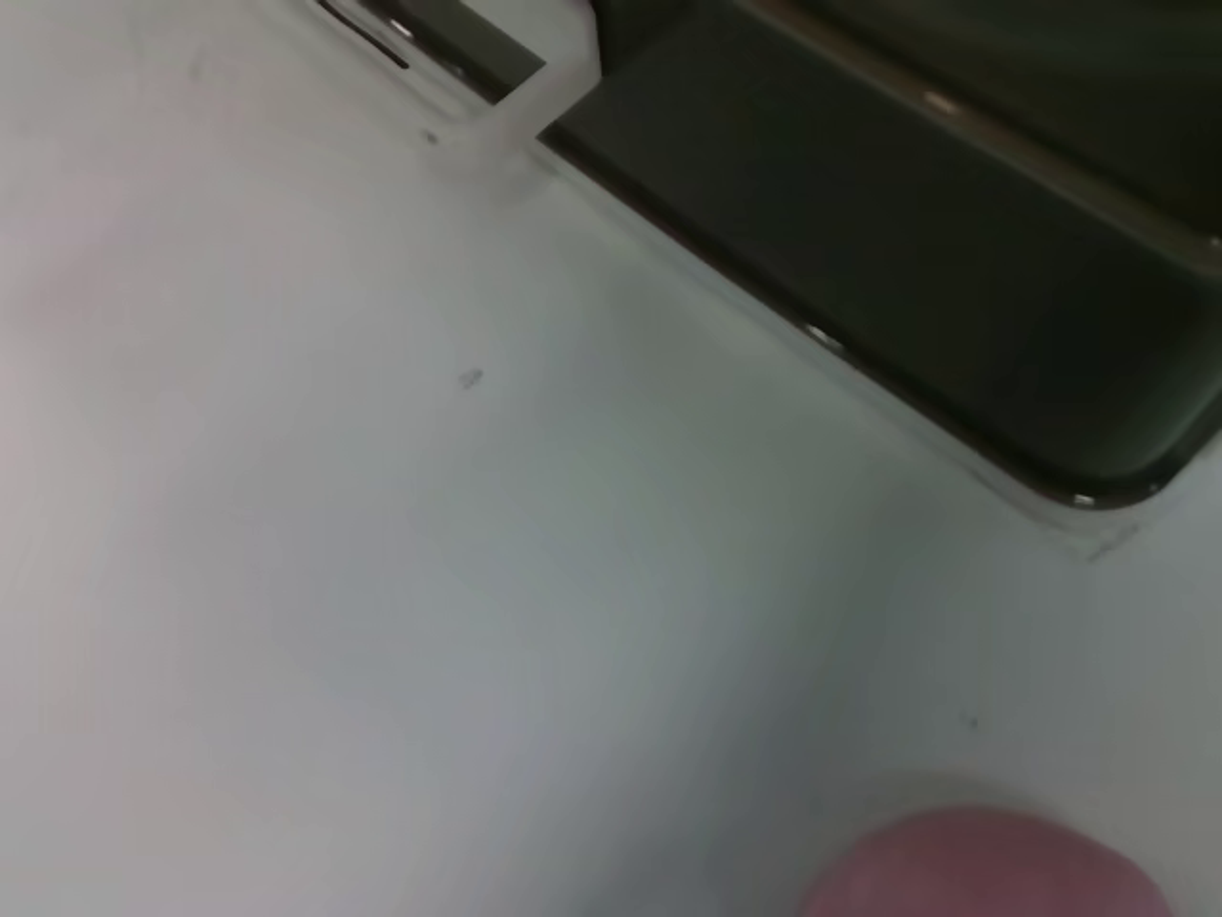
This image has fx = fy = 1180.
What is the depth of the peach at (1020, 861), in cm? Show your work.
Physical size ≈ 5.2 cm
Edge pixels: (835, 861), (1131, 861)
Size in pixels = 1131 - 835 = 296 px
Distance = focal length × physical size / size in pixels = 1180 × 5.2 / 296 = 20.7 cm
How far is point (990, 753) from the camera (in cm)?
22.9
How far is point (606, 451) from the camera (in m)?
0.26
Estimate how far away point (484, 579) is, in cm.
25.2
